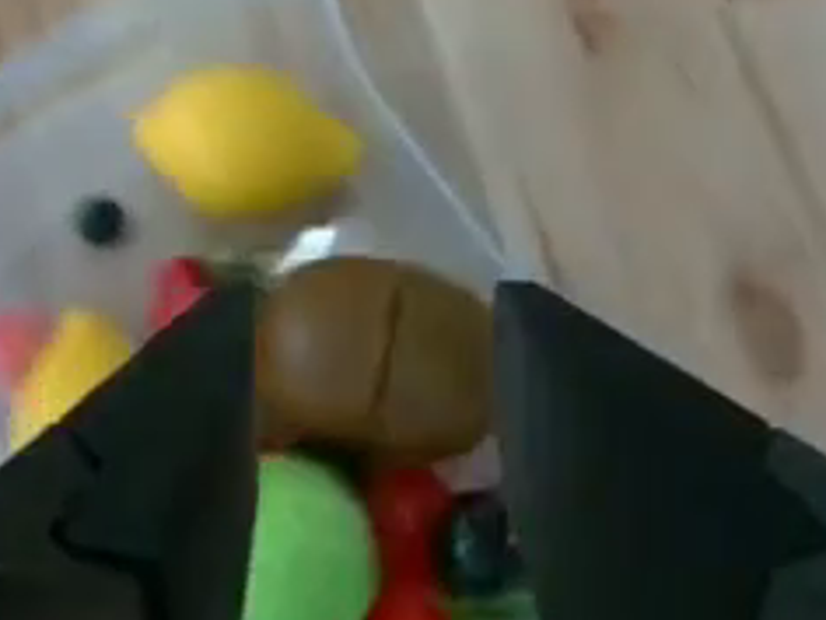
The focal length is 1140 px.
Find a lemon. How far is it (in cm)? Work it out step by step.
Position in the image: (257, 152)
Endpoints: (179, 82), (305, 198)
Apparent span = √((305 − 179)² + (198 − 82)²) = 171 px
Physical span ≈ 4.7 cm
Distance from the camera = focal length × physical span / apparent span = 1140 × 4.7 / 171 = 31.3 cm
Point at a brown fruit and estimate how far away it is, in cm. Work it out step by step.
Position in the image: (372, 345)
Endpoints: (372, 260), (372, 453)
Apparent span = 453 − 260 = 193 px
Physical span ≈ 4.7 cm
Distance from the camera = focal length × physical span / apparent span = 1140 × 4.7 / 193 = 27.8 cm
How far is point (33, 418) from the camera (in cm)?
28.8
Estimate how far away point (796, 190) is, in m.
0.335
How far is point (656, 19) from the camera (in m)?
0.354
